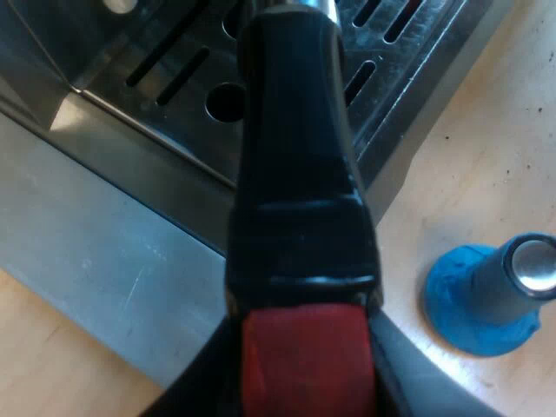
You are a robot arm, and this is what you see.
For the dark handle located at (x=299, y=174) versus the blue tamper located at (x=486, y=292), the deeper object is the blue tamper.
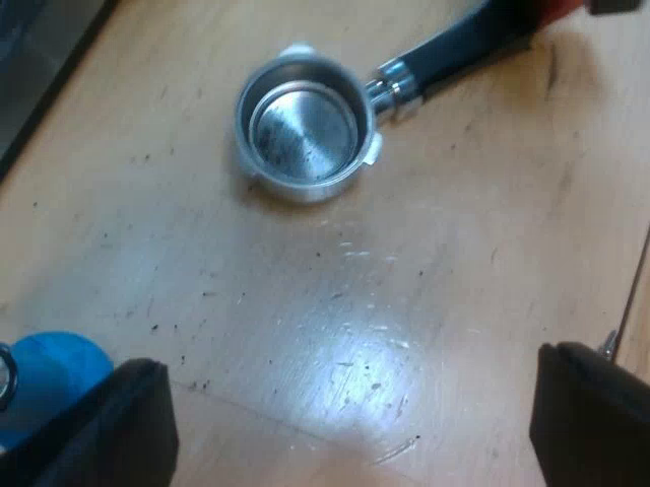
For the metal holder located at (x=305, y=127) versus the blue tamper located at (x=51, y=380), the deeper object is the metal holder.
